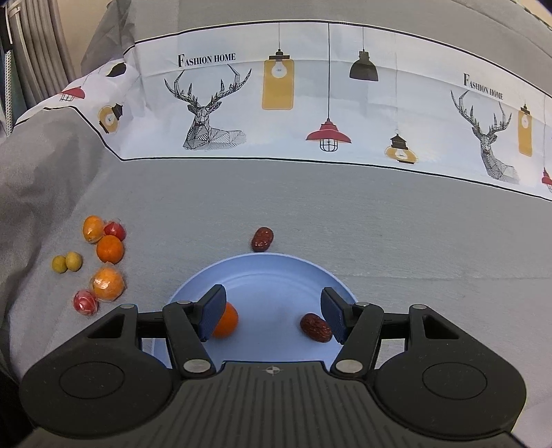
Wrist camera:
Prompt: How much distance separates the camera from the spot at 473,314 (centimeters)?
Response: It's about 22.3 centimeters away.

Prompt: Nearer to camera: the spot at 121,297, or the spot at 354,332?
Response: I'd say the spot at 354,332.

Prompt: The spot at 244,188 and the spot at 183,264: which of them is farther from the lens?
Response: Looks like the spot at 244,188.

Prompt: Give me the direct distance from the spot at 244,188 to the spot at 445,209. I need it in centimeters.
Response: Roughly 31.1 centimeters.

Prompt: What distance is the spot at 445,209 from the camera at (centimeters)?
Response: About 33.2 centimeters.

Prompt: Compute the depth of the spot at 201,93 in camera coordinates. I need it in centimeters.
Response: The spot at 201,93 sits about 47.4 centimeters away.

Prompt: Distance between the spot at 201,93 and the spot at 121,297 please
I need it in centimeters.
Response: 42.6 centimeters

